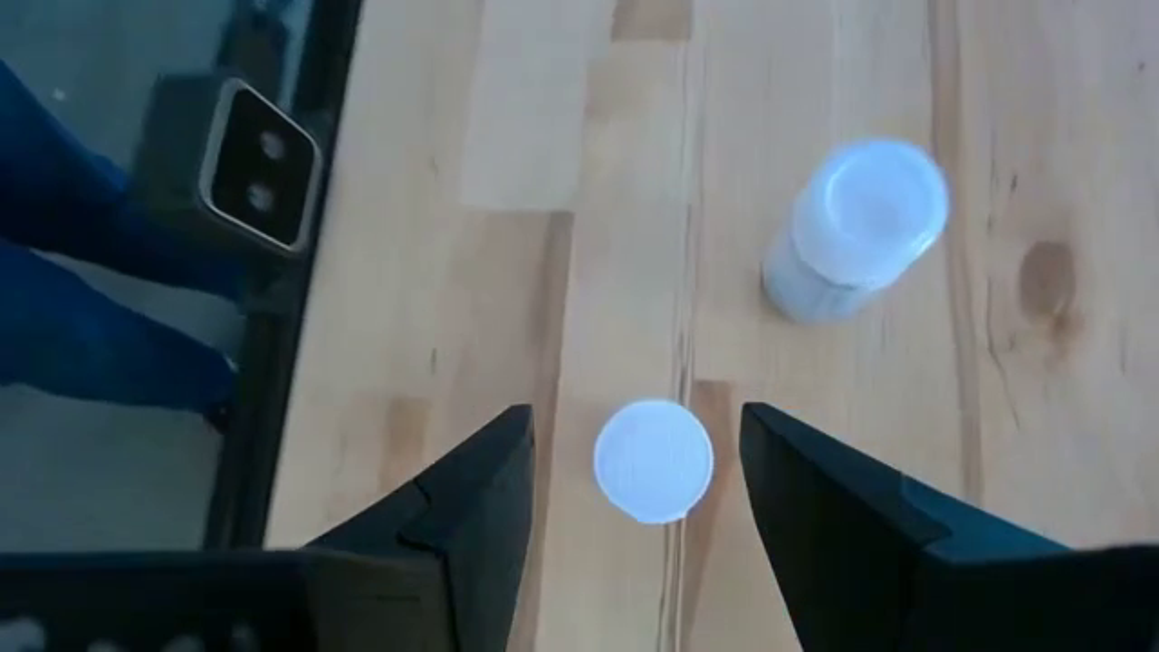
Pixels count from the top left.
**Question:** Give me the width of the small bottle at (871,207), please. No need to be exact.
**Answer:** roughly 3 cm

**Question:** Depth to the white cap at (654,446), please. No need to be exact.
**Answer:** roughly 13 cm

**Question:** What is the Euclidean distance between the small bottle at (871,207) and the white cap at (654,446)? No need to be exact.
**Answer:** roughly 8 cm

